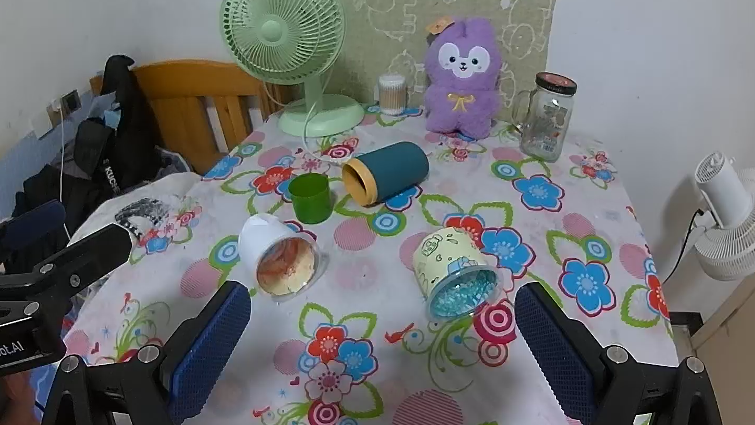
If the picture were rotated 90 degrees to the left, would the purple plush toy sit below or above the green desk fan?
above

Which side of the green desk fan, right or left in the camera view, faces away from the purple plush toy?
left

